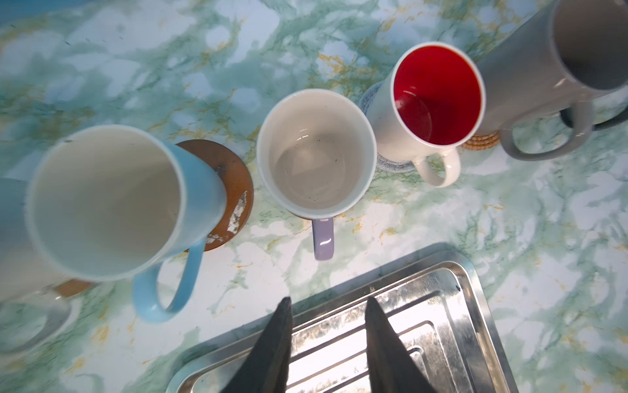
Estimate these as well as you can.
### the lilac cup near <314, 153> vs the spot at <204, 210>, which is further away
The lilac cup near <314, 153>

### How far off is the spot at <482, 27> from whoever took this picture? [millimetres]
291 mm

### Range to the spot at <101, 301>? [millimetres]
222 mm

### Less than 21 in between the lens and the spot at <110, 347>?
Yep

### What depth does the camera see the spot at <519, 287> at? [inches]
10.6 in

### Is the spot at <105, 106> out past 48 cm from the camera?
Nope

